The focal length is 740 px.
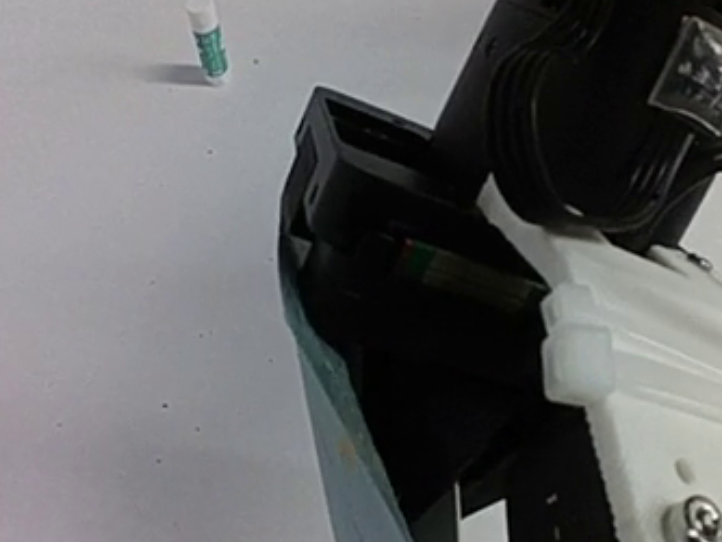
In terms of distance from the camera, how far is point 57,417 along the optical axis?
1.461ft

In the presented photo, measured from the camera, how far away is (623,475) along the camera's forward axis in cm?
7.7

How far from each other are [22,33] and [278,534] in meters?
0.481

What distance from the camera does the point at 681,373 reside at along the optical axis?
9.0cm

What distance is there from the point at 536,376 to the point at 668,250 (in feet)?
0.114

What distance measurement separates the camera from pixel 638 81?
0.375 ft

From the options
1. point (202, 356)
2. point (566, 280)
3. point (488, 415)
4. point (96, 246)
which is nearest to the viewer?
point (566, 280)

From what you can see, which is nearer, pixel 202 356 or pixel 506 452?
pixel 506 452

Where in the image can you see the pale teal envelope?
[367,508]

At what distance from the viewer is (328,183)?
0.389ft

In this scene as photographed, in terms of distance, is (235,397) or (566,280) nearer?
(566,280)

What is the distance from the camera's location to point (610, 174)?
11.7cm

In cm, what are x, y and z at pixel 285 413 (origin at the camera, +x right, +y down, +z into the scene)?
(-4.7, 8.6, 44.2)

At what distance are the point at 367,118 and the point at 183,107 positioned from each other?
0.420 m

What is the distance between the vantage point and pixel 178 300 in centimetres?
47.7

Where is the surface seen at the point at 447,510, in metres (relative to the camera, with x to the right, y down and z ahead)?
(0.017, 0.050, 0.148)

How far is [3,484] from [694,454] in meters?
0.455

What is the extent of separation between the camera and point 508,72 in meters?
0.122

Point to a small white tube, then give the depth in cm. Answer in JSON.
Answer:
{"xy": [204, 37], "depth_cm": 50.5}
